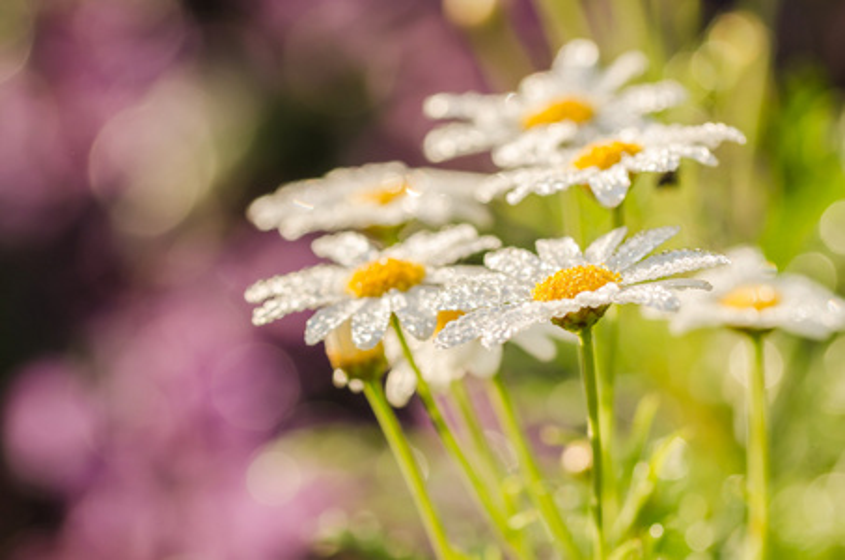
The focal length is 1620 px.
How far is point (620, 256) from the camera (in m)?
0.234
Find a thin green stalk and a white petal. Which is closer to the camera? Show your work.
Thin green stalk: pixel (609, 417), depth ~ 24.8 cm
White petal: pixel (672, 264), depth ~ 22.1 cm
Compare the depths: 22.1 < 24.8
Closer to the camera: white petal
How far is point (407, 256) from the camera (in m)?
0.253
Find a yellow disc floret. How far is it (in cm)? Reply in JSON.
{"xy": [573, 282], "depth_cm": 22.4}
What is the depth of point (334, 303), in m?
0.245
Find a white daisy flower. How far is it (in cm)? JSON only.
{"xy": [567, 284], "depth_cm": 22.4}
